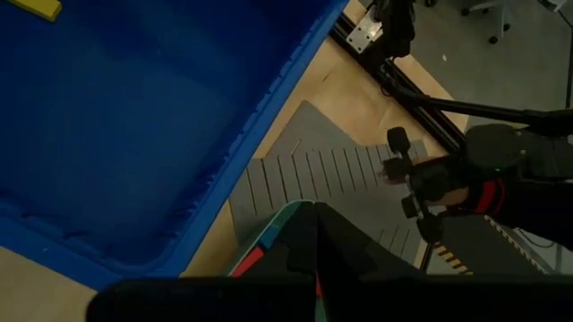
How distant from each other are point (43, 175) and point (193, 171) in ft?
0.596

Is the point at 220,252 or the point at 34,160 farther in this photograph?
the point at 220,252

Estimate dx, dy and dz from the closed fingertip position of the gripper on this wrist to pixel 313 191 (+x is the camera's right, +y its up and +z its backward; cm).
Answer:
(3.9, -3.6, -45.9)

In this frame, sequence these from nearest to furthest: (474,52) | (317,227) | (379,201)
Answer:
(317,227)
(379,201)
(474,52)

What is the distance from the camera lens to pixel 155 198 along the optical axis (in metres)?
0.410

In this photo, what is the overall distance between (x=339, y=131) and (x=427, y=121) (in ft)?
0.936

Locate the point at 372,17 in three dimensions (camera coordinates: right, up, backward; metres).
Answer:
(0.220, 0.383, -0.753)

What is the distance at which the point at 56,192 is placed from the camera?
356 mm

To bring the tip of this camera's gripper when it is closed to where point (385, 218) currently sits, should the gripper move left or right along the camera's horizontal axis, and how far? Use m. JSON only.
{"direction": "right", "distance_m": 0.200}

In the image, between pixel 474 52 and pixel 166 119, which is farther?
pixel 474 52

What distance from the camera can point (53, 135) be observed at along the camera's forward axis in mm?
372

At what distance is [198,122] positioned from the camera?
0.470m

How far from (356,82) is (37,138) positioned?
2.016 feet

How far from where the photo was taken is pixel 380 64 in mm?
707

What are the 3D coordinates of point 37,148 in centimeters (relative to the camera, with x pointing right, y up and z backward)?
(-31.5, 2.0, -35.9)

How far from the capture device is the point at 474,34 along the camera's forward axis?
2592 millimetres

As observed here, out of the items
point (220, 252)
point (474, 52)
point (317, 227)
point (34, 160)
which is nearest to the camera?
point (317, 227)

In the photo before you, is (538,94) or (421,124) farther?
(538,94)

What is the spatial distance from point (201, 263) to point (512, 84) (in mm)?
3235

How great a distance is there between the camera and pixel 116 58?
0.437 meters

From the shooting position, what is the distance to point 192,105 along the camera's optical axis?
0.473 metres

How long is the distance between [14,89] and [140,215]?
221mm

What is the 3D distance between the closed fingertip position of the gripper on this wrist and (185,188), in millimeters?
362

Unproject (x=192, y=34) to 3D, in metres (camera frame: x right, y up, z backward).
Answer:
(-0.167, 0.226, -0.504)

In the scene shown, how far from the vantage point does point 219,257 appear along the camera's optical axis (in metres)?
0.461

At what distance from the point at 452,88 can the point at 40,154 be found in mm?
2511

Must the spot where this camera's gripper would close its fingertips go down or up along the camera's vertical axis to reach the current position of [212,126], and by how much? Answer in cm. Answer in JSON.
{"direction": "up", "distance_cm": 8.0}
